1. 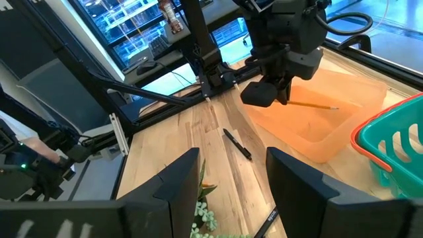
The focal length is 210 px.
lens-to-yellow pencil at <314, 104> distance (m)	0.50
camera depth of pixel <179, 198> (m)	0.06
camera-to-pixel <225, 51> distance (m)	3.29
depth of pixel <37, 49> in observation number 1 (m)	2.50
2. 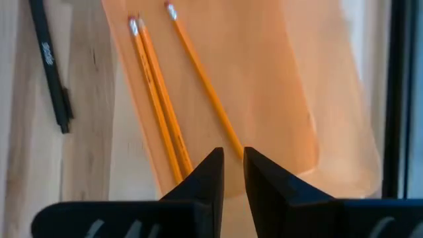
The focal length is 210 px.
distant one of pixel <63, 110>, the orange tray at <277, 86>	orange tray at <277, 86>
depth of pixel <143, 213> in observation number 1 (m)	0.04
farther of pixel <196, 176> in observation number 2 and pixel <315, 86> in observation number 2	pixel <315, 86> in observation number 2
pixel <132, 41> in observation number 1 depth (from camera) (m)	3.41
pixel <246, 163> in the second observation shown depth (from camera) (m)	0.10
